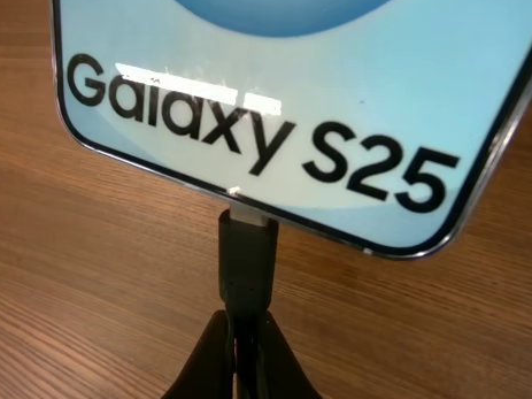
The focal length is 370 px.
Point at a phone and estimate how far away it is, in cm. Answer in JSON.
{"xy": [322, 100], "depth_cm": 5.2}
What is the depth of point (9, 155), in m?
0.384
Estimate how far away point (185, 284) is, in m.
0.299
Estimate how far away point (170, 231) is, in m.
0.310
